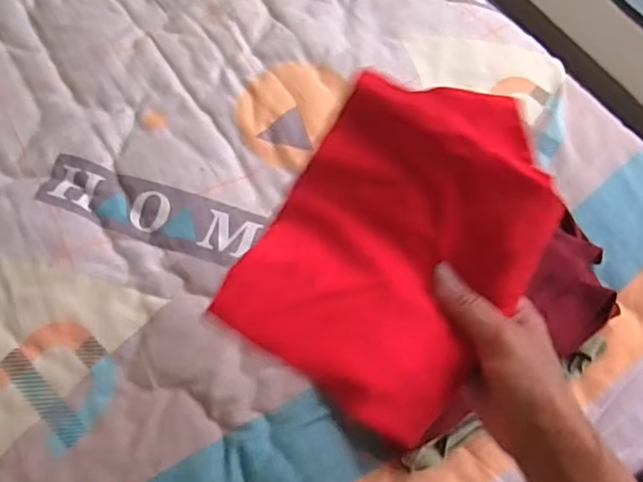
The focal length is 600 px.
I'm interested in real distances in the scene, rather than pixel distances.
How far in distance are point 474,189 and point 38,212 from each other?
0.500m

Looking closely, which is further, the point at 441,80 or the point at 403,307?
the point at 441,80

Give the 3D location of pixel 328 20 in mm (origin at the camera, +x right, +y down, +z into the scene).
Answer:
(9, -293, 795)

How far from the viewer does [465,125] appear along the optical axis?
0.359 meters

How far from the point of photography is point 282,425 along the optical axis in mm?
555

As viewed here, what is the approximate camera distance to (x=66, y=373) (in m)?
0.573

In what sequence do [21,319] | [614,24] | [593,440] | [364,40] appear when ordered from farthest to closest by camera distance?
[614,24] → [364,40] → [21,319] → [593,440]

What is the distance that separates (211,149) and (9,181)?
230 mm

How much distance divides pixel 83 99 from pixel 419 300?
0.552m

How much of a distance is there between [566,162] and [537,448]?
16.92 inches

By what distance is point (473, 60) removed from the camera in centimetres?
75.1

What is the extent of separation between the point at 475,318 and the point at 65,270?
447 millimetres

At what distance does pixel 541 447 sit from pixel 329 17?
0.632 m

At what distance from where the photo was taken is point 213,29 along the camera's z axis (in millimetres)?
793

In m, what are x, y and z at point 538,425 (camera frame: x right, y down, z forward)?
(0.121, 0.103, 0.334)

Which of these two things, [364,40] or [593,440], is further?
[364,40]

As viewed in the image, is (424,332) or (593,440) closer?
(593,440)

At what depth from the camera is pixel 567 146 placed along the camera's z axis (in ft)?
2.252

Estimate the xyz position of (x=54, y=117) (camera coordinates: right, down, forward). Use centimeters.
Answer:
(-32.2, -14.9, 72.1)

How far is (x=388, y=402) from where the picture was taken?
36.0cm

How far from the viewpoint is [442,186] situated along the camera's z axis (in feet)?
1.191

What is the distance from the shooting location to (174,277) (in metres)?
0.628

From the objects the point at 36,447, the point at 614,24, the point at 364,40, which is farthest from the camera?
the point at 614,24
